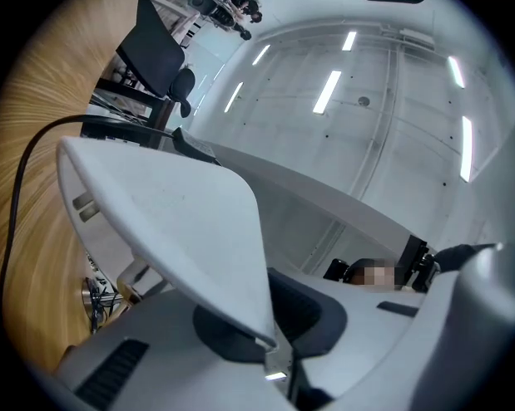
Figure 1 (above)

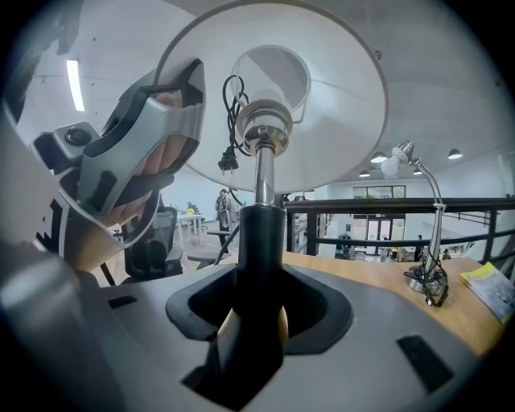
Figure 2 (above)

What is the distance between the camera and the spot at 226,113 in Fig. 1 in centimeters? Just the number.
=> 426
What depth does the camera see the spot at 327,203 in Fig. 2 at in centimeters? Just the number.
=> 65
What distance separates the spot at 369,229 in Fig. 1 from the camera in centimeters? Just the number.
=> 83
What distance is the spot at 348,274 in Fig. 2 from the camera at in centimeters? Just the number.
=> 34
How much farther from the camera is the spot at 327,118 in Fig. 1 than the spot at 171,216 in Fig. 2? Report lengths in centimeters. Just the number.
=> 146
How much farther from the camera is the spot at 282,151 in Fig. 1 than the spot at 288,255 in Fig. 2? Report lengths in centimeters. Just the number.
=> 247
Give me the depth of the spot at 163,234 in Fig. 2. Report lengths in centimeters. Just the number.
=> 85
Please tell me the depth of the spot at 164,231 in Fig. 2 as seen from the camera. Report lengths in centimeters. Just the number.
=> 85
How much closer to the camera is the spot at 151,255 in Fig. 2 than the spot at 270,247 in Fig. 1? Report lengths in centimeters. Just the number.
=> 210
